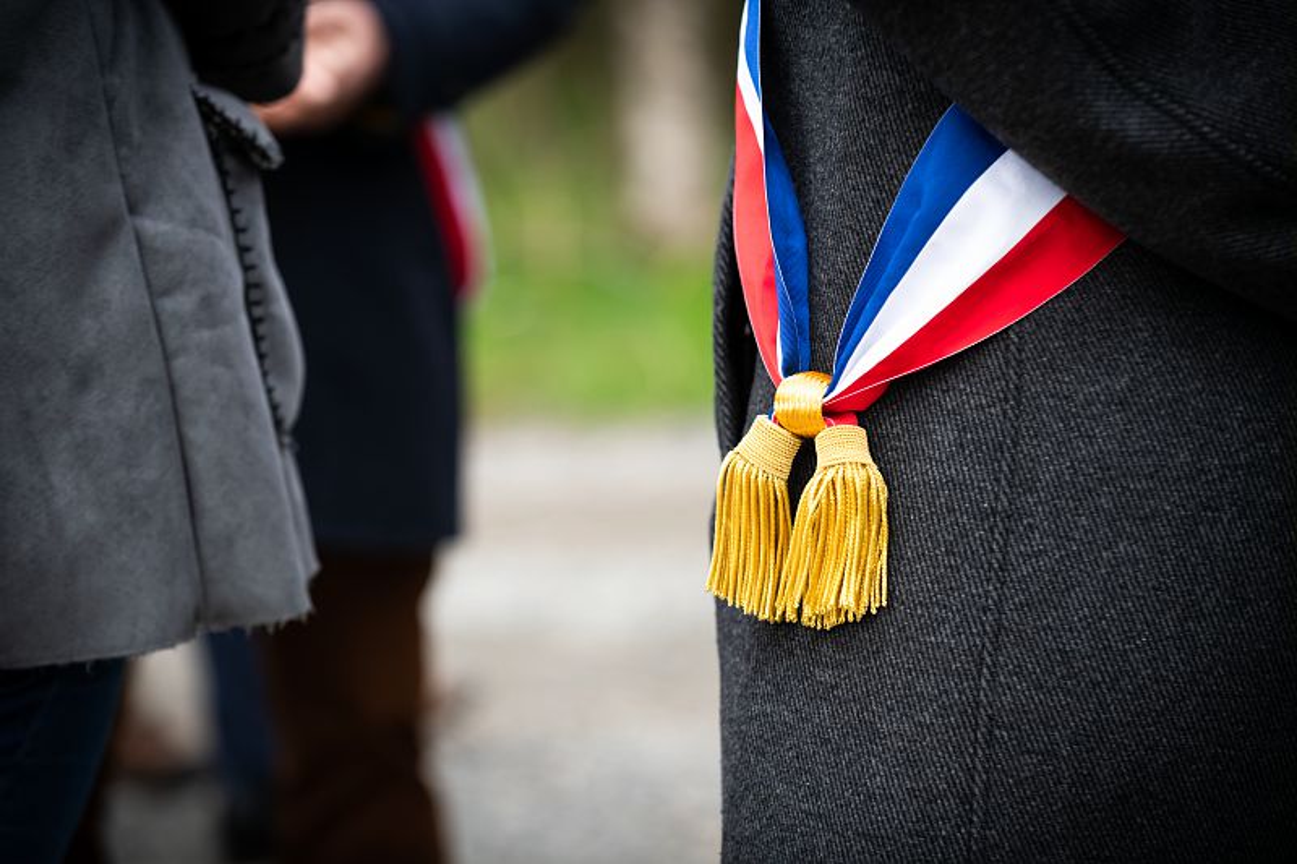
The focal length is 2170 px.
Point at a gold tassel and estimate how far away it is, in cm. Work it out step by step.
Pixel: (837, 537)
Edges: (824, 628), (853, 425)
Span in pixels = √((853 − 824)² + (628 − 425)²) = 205 px
Real span ≈ 9.5 cm
Depth = focal length × real span ÷ span in pixels = 2170 × 9.5 ÷ 205 = 100.6 cm
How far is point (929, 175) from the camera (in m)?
1.002
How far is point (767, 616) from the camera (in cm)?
103.1
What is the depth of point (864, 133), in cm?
102.0
